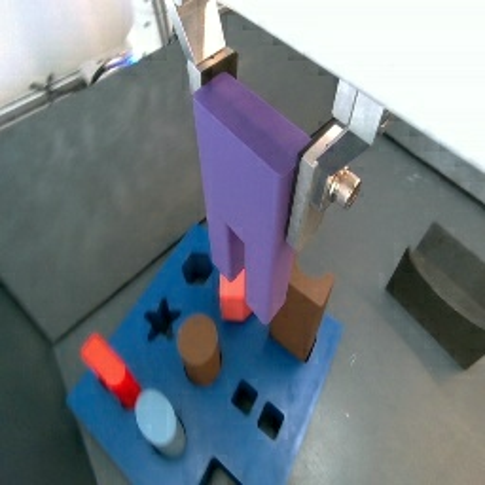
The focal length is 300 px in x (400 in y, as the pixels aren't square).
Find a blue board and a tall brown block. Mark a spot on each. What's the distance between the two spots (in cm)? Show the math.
Blue board: pixel (260, 446), depth: about 29.7 cm
Tall brown block: pixel (197, 341), depth: about 29.7 cm
Offset in the image plane: about 10.1 cm
Depth offset = 29.7 - 29.7 = 0.0 cm
Distance = sqrt(offset in the image plane^2 + depth offset^2) = sqrt(10.1^2 + 0.0^2) = 10.1 cm
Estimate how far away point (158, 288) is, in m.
0.384
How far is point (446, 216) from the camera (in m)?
0.491
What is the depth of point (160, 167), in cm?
45.6
